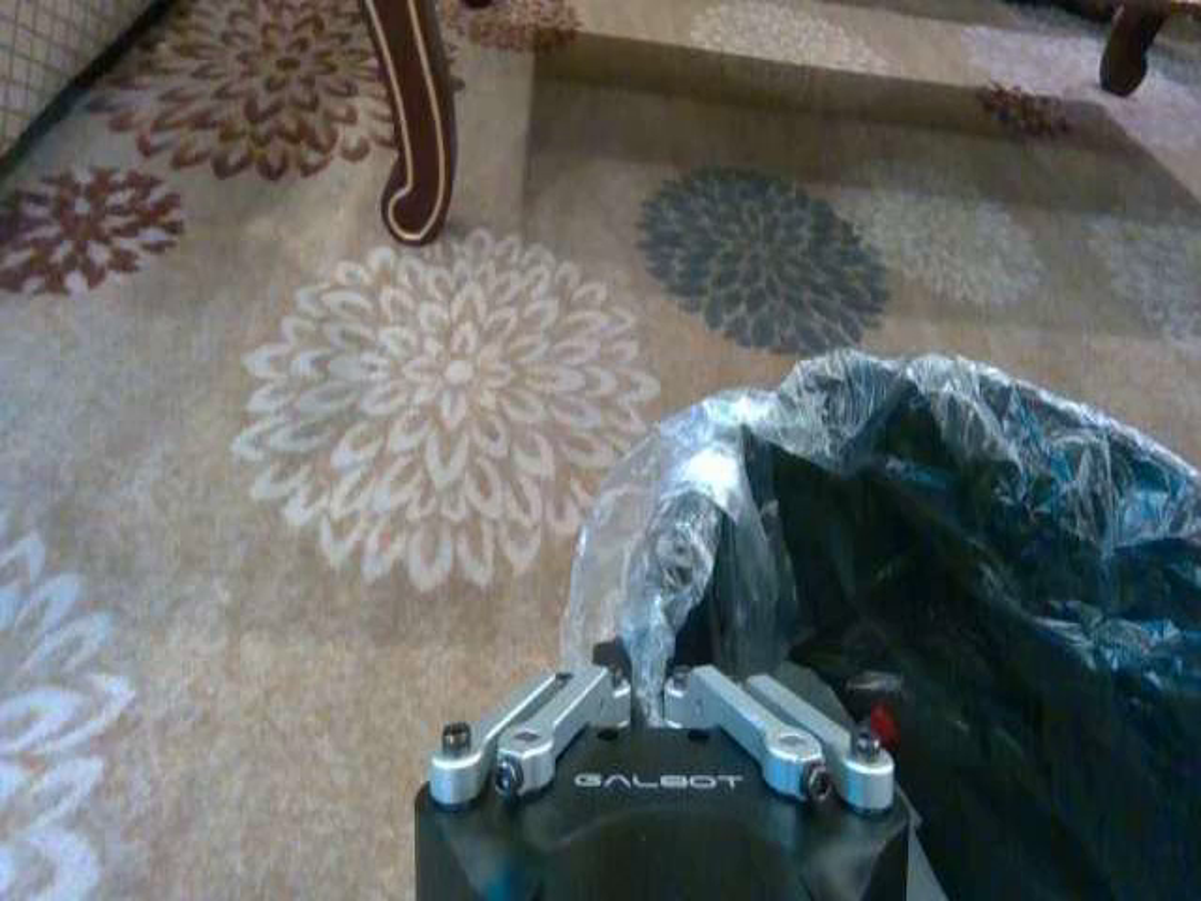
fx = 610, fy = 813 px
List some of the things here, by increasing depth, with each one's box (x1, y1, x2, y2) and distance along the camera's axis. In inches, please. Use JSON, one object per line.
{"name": "beige floral carpet", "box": [0, 0, 1201, 899], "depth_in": 22.3}
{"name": "wooden furniture", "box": [360, 0, 456, 244], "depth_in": 25.9}

